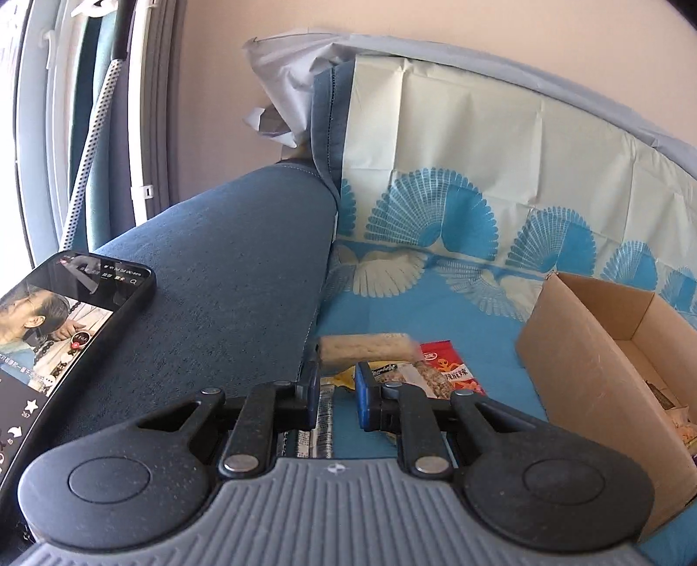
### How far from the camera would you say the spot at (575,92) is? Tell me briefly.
The camera is separated from the spot at (575,92) by 498 mm.

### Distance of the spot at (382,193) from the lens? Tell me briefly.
The depth of the spot at (382,193) is 553 mm.

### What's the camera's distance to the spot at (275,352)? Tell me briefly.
From where the picture was taken, the spot at (275,352) is about 201 mm away.

